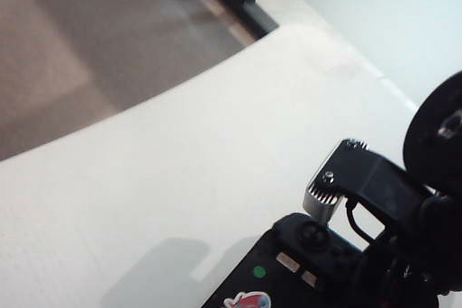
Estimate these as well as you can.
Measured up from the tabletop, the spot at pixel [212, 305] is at 30 millimeters.
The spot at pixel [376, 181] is 141 millimeters above the tabletop.
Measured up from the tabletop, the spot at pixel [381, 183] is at 141 millimeters.
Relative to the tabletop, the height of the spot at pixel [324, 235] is 44 millimeters.
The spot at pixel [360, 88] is 0 millimeters above the tabletop.
